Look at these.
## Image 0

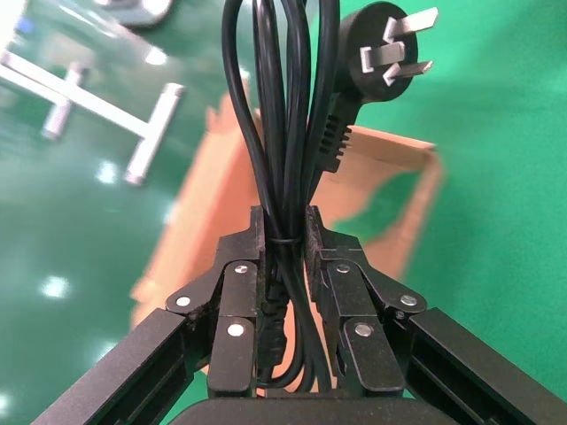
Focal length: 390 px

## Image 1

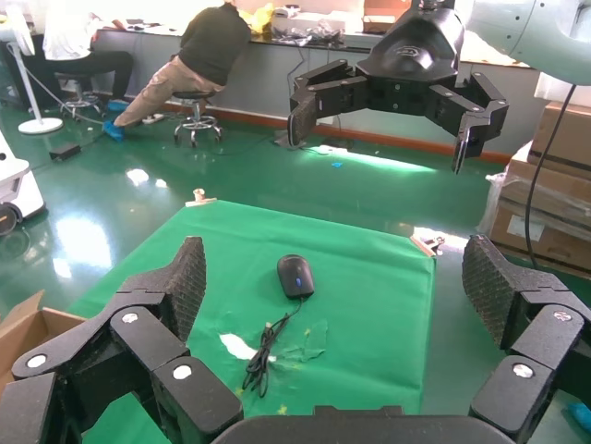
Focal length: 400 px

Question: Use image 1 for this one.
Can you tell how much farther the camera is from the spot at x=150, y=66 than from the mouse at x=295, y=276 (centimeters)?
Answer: Roughly 279.0 cm.

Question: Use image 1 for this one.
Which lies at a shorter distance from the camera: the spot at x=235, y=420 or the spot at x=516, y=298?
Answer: The spot at x=235, y=420.

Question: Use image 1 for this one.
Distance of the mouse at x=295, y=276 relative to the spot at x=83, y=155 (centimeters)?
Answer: Roughly 274.7 cm.

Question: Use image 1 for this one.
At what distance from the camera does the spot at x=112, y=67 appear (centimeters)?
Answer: Roughly 349.5 cm.

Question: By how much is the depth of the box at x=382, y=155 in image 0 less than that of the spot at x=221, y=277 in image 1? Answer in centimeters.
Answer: 42.2 cm.

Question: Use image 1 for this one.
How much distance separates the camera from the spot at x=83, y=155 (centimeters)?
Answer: Roughly 292.9 cm.

